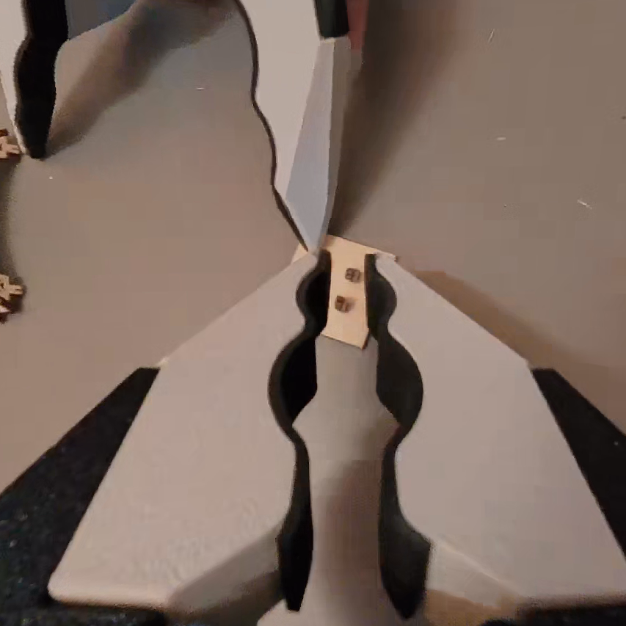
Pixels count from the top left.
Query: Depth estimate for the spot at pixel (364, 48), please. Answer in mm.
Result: 209 mm
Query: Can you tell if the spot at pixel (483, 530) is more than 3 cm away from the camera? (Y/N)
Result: Y
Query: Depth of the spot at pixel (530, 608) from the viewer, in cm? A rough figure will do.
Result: 6 cm
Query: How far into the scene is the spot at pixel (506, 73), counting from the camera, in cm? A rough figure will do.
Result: 20 cm
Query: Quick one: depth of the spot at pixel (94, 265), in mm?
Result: 213 mm
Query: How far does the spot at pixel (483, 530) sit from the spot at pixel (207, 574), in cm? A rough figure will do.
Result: 3 cm
